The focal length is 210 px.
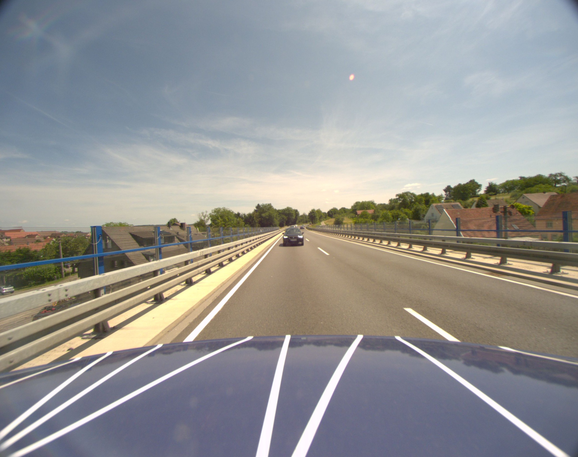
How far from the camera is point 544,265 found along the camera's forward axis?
554 cm

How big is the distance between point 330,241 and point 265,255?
1120 cm

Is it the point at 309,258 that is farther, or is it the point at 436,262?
the point at 309,258

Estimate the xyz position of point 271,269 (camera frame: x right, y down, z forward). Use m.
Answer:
(-0.73, 1.66, 8.71)

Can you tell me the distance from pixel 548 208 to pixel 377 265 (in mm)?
66003

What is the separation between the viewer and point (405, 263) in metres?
9.09

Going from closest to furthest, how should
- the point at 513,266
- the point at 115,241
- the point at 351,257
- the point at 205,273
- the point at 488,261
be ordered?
the point at 205,273 → the point at 513,266 → the point at 488,261 → the point at 351,257 → the point at 115,241

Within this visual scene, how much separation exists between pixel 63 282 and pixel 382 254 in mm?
61944

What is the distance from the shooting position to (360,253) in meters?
12.7

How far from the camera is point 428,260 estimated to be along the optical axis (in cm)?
942

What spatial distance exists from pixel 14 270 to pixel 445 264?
79.4 metres

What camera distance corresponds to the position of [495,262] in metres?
7.77

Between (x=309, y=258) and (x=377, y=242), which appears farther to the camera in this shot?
(x=377, y=242)

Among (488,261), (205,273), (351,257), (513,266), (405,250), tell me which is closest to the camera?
(205,273)

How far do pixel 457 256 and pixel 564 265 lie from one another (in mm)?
4547

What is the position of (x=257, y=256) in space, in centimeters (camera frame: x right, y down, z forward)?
(-183, 158, 1234)

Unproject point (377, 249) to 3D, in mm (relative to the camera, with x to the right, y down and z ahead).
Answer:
(5932, 1430, 14326)

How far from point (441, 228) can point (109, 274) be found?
59.5 metres

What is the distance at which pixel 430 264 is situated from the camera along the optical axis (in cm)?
871

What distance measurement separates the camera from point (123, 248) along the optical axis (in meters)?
30.0

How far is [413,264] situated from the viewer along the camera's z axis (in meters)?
8.95

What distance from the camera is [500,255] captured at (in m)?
6.72

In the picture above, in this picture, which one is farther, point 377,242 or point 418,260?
point 377,242
